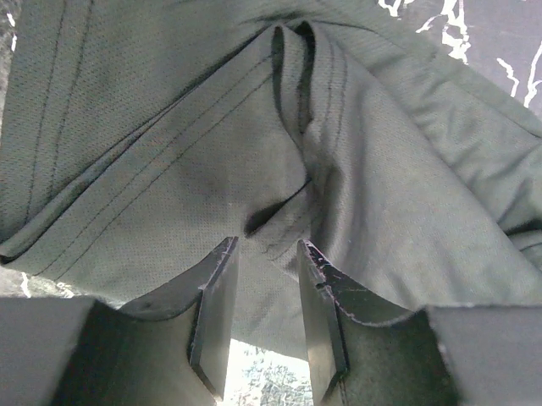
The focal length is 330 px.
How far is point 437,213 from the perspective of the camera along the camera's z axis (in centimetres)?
20.6

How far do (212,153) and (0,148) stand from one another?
0.080 m

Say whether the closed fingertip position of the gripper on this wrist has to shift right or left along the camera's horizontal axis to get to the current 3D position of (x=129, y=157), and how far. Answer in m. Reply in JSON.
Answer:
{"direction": "left", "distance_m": 0.057}

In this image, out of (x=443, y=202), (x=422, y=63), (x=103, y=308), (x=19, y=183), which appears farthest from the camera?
(x=443, y=202)

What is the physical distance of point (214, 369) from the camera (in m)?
0.097

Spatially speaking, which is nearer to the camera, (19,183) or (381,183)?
(19,183)

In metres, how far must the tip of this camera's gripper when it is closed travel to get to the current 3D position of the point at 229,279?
0.029

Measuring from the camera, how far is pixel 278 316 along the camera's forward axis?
20.8cm

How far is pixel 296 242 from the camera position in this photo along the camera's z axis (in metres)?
0.184

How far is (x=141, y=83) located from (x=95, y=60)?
1.7 centimetres

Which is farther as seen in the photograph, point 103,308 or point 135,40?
point 135,40

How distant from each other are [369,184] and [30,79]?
0.157 m

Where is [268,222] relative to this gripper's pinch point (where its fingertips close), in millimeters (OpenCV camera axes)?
(0, -11, 24)

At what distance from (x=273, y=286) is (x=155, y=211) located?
0.272ft

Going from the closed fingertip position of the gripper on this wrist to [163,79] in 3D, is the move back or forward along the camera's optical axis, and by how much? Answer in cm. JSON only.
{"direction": "back", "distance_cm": 2.1}

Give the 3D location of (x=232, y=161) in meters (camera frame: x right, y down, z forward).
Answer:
(-0.018, -0.020, 0.152)

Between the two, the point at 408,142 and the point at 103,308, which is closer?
the point at 103,308

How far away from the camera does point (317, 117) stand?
0.501ft

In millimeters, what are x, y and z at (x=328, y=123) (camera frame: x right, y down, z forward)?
(26, -39, 156)

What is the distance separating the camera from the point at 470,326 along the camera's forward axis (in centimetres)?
3.3

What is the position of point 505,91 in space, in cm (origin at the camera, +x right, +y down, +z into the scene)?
(12.6, -6.2, 17.7)

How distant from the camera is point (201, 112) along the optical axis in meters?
0.138

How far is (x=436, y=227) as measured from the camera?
212mm

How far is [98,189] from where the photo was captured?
0.139 meters

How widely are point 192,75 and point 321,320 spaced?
103 millimetres

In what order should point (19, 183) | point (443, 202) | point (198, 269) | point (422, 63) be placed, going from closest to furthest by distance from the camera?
point (198, 269), point (19, 183), point (422, 63), point (443, 202)
